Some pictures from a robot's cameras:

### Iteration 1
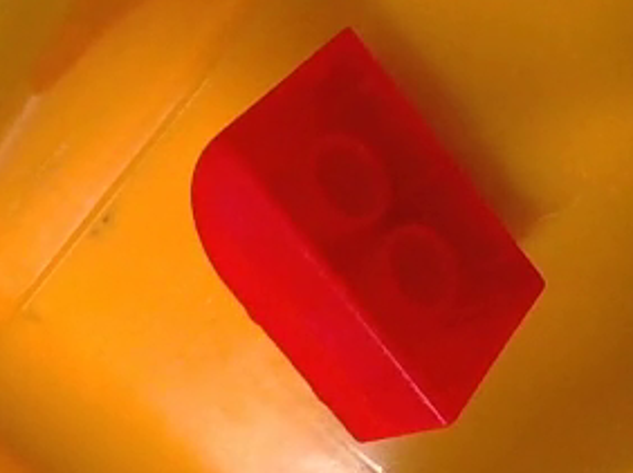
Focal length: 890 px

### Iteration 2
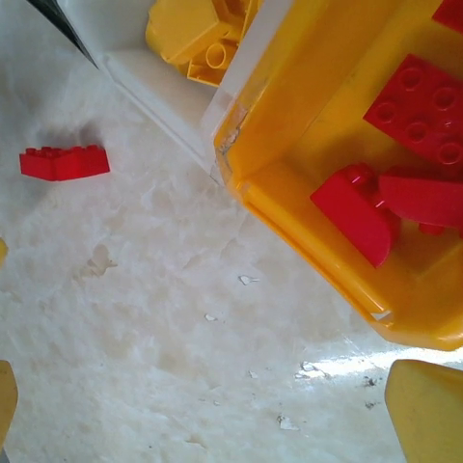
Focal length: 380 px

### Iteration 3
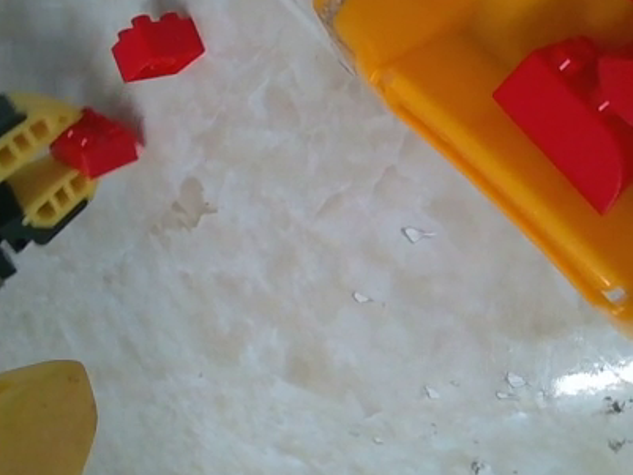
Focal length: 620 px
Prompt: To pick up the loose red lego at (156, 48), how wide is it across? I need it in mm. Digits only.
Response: 44

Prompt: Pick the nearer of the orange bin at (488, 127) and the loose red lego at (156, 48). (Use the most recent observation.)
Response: orange bin

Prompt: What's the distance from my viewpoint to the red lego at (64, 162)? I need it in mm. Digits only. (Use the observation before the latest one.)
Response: 310

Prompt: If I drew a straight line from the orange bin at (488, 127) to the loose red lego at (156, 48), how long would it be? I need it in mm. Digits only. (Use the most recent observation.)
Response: 189

